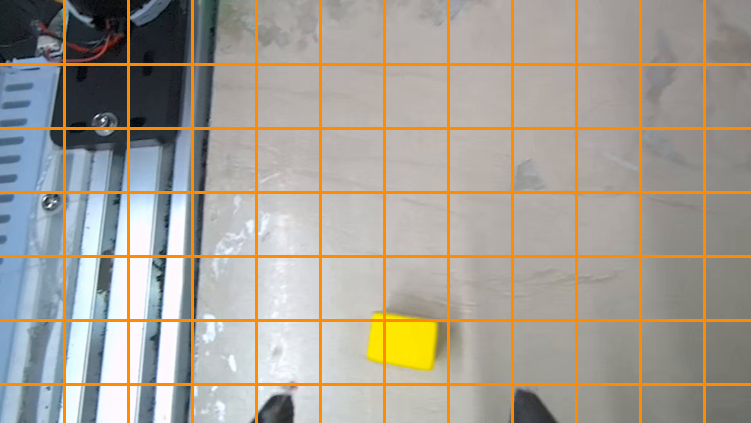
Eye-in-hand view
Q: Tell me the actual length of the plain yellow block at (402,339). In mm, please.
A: 30 millimetres
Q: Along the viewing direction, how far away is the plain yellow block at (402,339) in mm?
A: 183 millimetres
